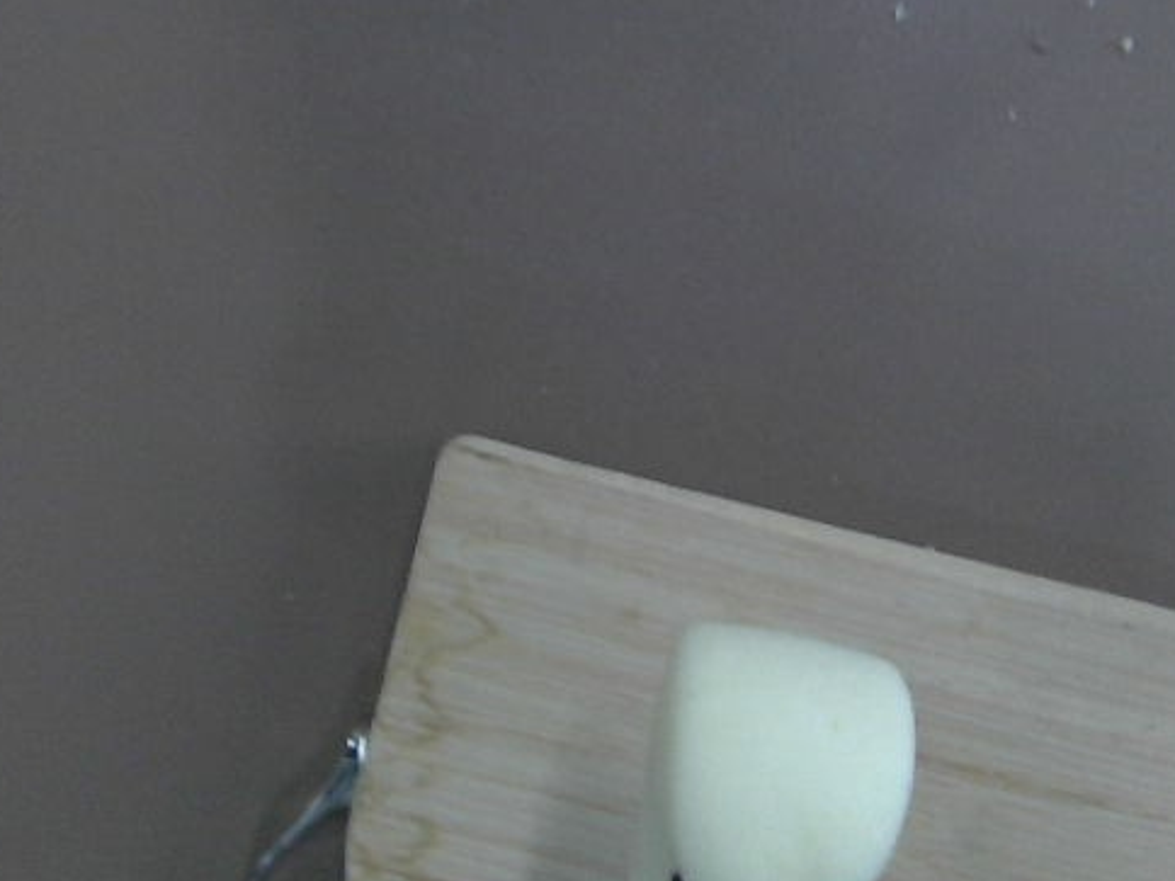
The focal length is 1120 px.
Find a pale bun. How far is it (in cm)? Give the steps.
Location: (782, 751)
Opposite edges: (651, 757), (906, 810)
Apparent size = sqrt((906 - 651)^2 + (810 - 757)^2) = 260 px
Physical size: about 3.5 cm
Depth = focal length * physical size / apparent size = 1120 * 3.5 / 260 = 15.1 cm
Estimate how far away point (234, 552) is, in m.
0.244
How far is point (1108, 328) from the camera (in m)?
0.249
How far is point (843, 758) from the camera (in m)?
0.148
